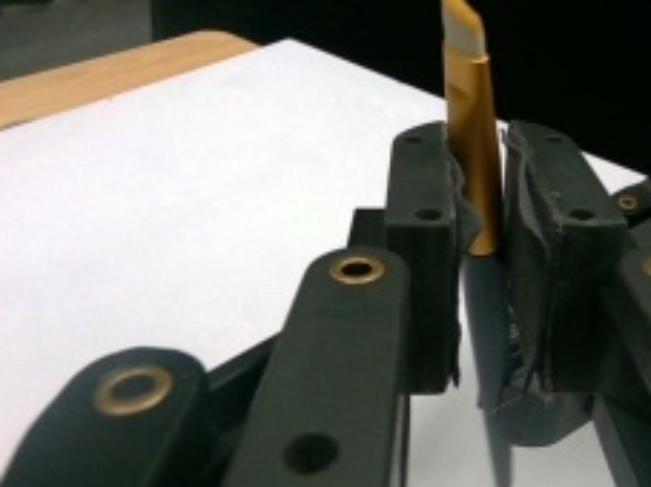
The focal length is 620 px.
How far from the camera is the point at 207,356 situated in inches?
11.38

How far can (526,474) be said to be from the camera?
24.9 cm

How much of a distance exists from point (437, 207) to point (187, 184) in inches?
12.88

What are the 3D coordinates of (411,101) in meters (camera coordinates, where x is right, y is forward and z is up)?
(0.074, 0.523, 0.121)

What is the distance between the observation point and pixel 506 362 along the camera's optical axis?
0.413 feet

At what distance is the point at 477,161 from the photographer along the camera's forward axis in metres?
0.102

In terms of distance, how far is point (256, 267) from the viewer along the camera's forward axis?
339 mm

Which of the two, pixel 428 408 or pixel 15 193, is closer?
pixel 428 408

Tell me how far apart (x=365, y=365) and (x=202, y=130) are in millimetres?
408

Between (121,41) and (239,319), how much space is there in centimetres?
215.1

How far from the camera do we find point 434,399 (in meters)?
0.277

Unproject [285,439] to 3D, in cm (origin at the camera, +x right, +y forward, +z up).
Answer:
(-0.3, 5.5, -1.6)

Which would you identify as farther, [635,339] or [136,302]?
[136,302]

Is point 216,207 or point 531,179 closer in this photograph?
point 531,179

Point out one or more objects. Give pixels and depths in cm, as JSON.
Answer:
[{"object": "slim pen", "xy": [474, 133], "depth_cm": 10.0}]

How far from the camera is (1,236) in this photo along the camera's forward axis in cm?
34.4

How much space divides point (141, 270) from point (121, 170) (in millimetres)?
95

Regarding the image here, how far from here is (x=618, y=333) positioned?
0.249 ft
